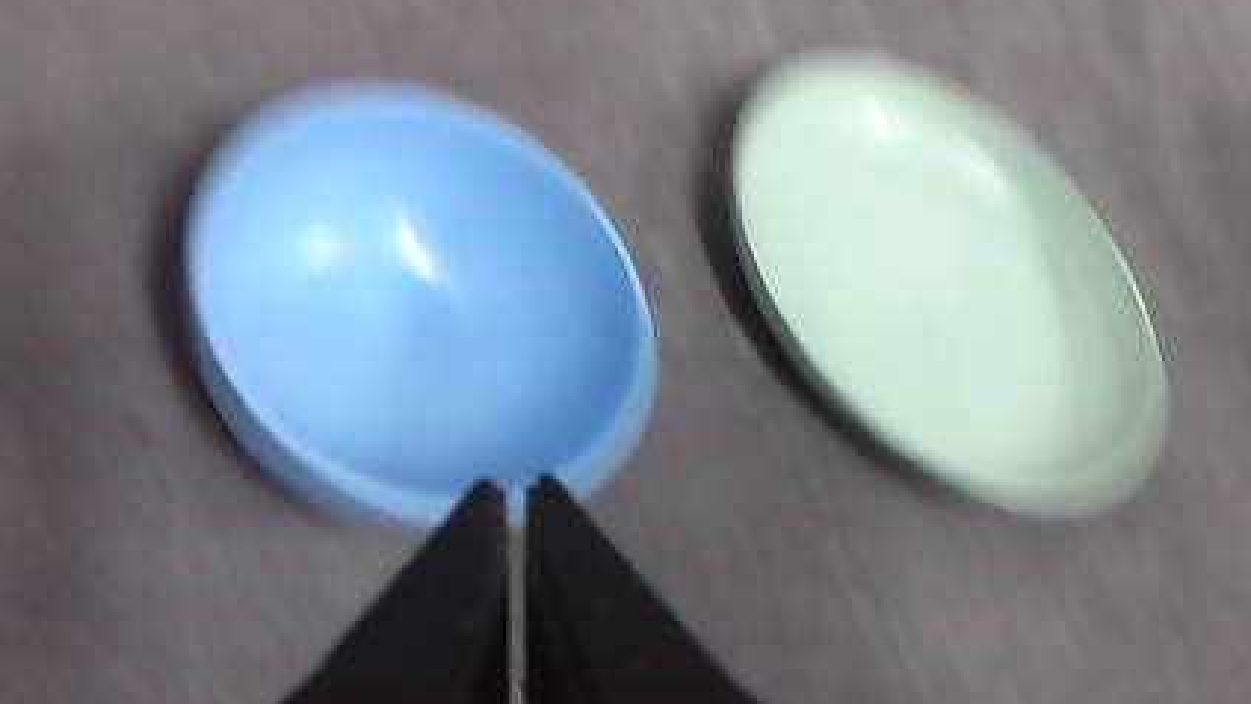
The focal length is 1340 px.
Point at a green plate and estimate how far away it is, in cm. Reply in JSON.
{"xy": [947, 276], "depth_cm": 55.3}
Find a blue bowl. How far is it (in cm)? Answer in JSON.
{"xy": [421, 300], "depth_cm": 41.9}
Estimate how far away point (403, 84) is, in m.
0.484
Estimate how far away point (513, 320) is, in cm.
42.0
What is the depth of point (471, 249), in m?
0.426
